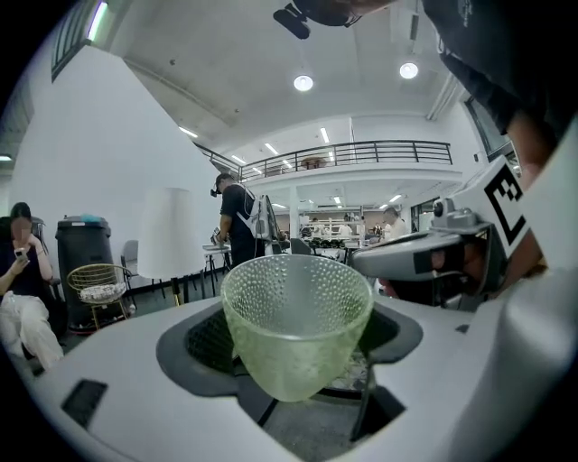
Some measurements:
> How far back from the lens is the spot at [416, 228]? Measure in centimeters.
About 590.2 cm
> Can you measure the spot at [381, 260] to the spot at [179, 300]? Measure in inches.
About 15.3 in
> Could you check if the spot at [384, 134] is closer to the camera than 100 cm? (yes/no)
No
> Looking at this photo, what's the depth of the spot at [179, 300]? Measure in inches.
About 9.6 in
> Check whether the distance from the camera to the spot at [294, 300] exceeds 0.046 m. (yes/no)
Yes
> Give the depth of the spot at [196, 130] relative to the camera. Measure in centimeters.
About 489.6 cm
